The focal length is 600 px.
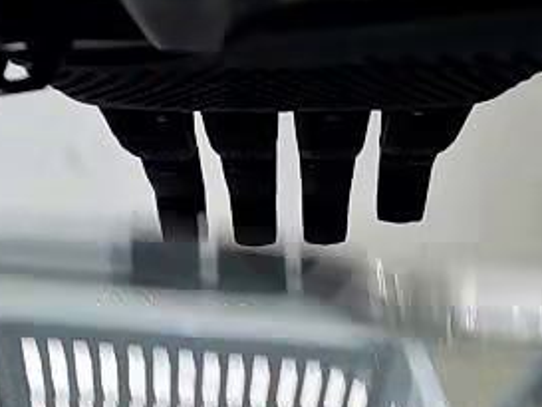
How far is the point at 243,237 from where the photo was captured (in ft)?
0.56

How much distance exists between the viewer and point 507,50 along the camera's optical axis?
63mm

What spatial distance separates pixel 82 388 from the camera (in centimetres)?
33.7

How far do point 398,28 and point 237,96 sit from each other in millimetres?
23

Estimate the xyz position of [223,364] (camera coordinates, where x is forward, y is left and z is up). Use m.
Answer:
(0.319, 0.026, -0.088)

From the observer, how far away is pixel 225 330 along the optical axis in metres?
0.31

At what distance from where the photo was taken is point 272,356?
31.4cm

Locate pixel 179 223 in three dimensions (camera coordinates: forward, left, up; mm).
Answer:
(154, 23, -5)

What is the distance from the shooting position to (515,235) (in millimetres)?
682

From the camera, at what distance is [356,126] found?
0.13 meters

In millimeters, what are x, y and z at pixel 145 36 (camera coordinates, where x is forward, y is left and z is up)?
(61, 12, 16)

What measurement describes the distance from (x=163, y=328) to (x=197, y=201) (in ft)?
0.62

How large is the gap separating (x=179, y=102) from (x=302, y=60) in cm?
1.8

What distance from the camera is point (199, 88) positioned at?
0.07m

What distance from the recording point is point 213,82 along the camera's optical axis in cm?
7.1
